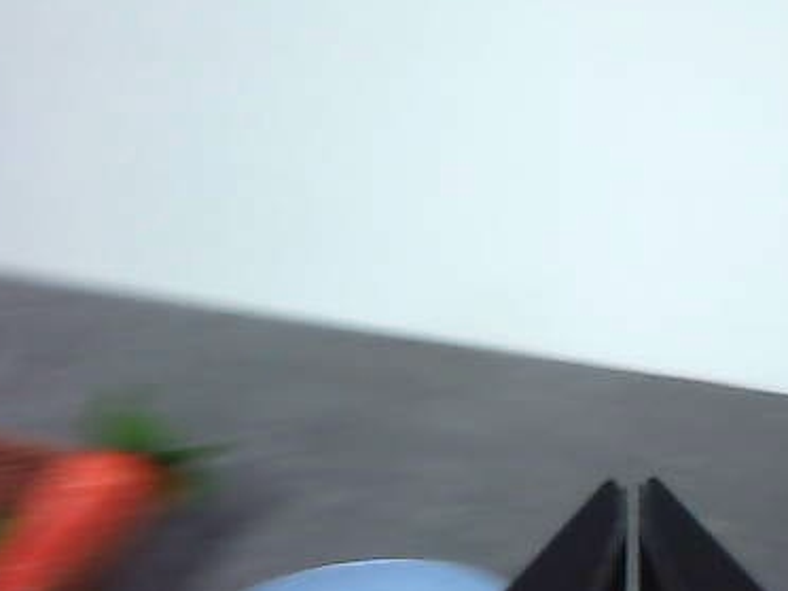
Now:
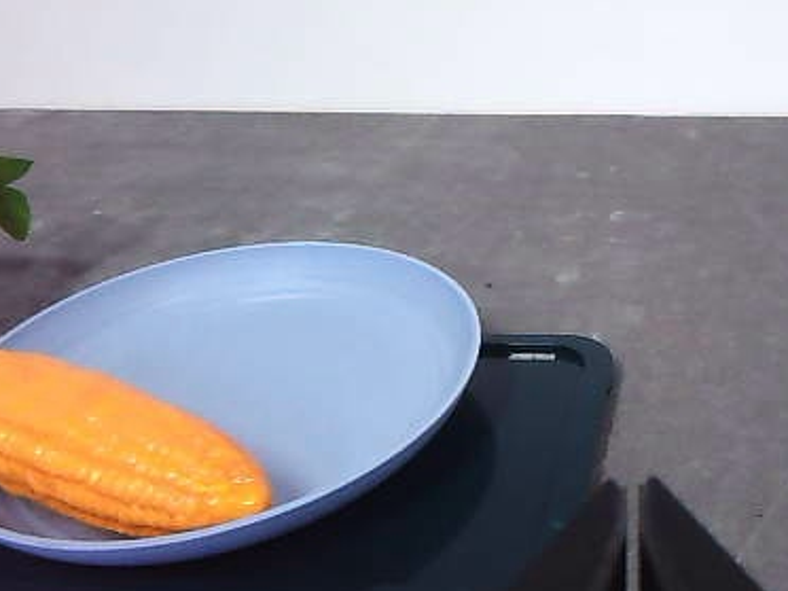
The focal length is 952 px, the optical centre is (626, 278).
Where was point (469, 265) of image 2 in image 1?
hidden
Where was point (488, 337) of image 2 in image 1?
out of view
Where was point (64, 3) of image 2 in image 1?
[248, 225]
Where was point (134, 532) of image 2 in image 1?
out of view
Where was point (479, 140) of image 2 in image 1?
[592, 399]
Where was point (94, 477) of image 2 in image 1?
out of view
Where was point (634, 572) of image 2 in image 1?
on the gripper
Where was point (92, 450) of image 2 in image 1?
out of view
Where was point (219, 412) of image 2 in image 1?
out of view
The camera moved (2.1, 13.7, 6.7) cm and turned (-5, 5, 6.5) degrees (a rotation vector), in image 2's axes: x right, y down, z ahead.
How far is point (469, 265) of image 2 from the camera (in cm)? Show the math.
Same point in image 1: hidden, so can't triangulate
Estimated depth ≈ 51.7 cm
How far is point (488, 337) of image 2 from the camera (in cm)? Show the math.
Same point in image 1: out of view, so can't triangulate
Estimated depth ≈ 43.8 cm
